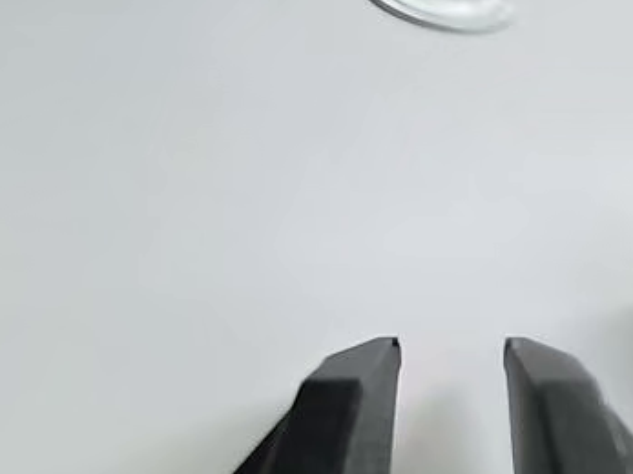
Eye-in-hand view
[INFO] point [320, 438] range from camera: 66mm.
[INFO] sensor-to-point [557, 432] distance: 60mm.
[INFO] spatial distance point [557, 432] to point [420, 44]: 177mm.
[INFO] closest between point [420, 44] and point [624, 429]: Point [624, 429].
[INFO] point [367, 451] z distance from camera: 71mm.
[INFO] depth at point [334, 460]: 63mm.
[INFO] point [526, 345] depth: 74mm.
